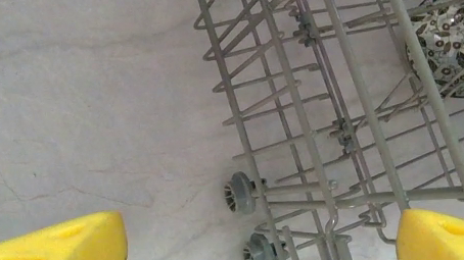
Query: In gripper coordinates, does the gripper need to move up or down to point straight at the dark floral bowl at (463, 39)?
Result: down
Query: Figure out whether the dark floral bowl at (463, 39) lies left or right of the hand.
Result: right
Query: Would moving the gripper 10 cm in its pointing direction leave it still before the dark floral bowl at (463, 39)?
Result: yep
